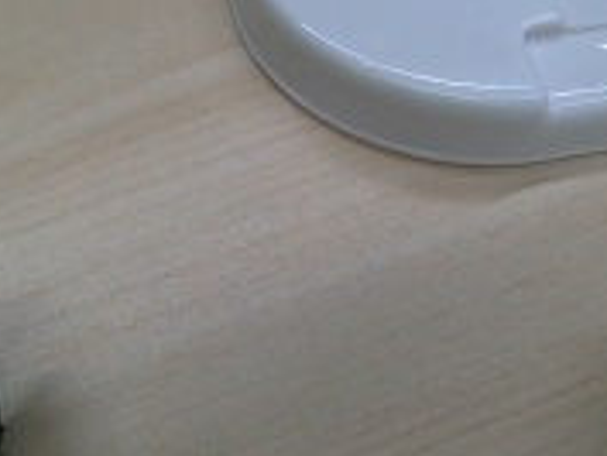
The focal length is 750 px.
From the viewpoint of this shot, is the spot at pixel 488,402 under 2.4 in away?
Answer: no
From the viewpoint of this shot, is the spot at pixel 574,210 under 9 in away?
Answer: yes
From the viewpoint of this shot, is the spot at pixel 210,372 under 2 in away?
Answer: no
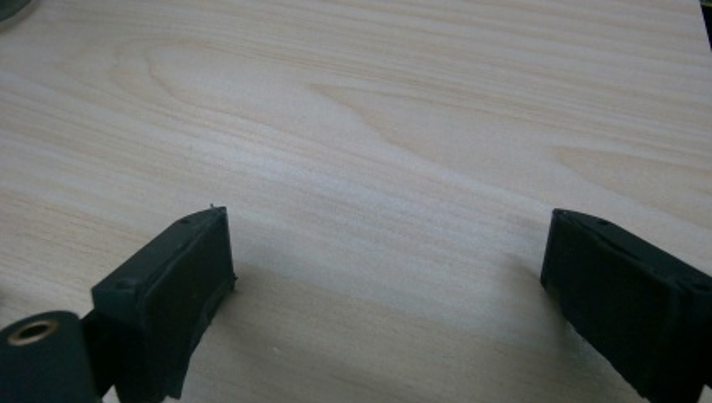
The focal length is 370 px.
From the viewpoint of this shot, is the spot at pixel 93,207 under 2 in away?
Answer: no
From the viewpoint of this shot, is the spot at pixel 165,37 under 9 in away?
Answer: yes
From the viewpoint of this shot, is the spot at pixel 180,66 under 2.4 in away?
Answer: no
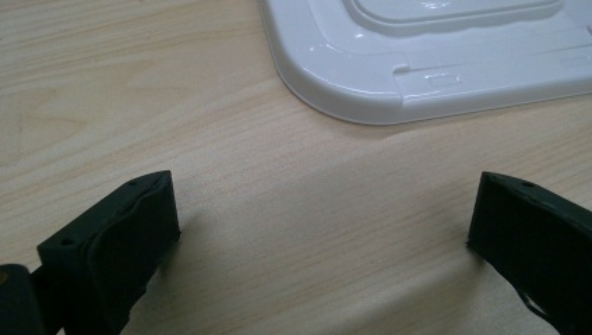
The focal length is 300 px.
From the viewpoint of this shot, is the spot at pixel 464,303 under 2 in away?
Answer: no
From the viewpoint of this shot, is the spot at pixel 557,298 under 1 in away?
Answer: no
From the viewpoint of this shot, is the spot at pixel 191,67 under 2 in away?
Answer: no
